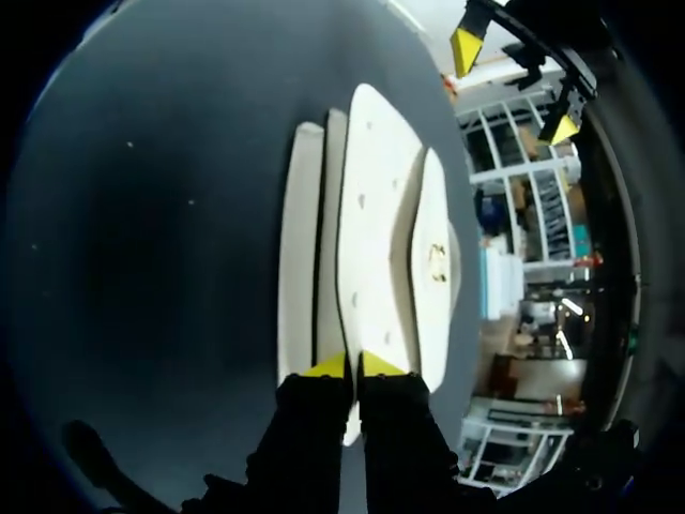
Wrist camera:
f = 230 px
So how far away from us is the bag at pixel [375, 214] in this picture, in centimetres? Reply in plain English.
The bag at pixel [375, 214] appears at a camera distance of 11.1 centimetres.

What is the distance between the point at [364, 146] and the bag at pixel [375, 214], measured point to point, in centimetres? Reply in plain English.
The estimated distance from the bag at pixel [375, 214] to the point at [364, 146] is 3.6 centimetres.

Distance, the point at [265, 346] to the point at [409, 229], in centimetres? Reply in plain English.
The real-world distance between the point at [265, 346] and the point at [409, 229] is approximately 11.0 centimetres.

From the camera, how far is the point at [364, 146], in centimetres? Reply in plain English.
The distance between the lens and the point at [364, 146] is 10.4 centimetres.

